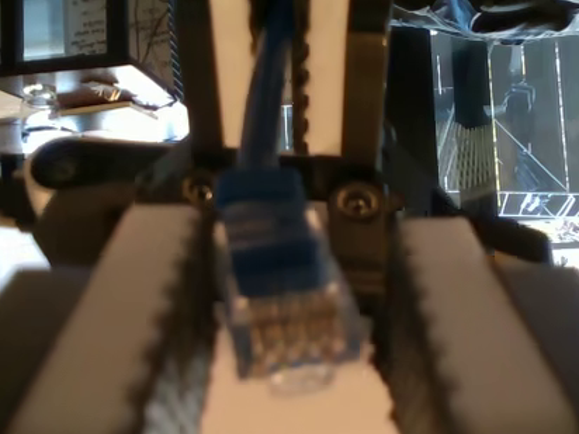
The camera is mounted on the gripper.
Which has the larger depth value, pixel (553, 4) or pixel (461, 80)?
Pixel (461, 80)

Which has the larger depth value, pixel (44, 27) or pixel (139, 17)?
Pixel (44, 27)

Which has the larger depth value, pixel (502, 47) or pixel (33, 135)?
Pixel (502, 47)

How far does pixel (461, 80) sit from pixel (502, 47)? Round it.
Approx. 1 foot

Can you measure pixel (139, 17) to pixel (44, 27)? Round it.
Approx. 2 feet

Camera-to-pixel (576, 238) range? Round it.
Approx. 10 feet

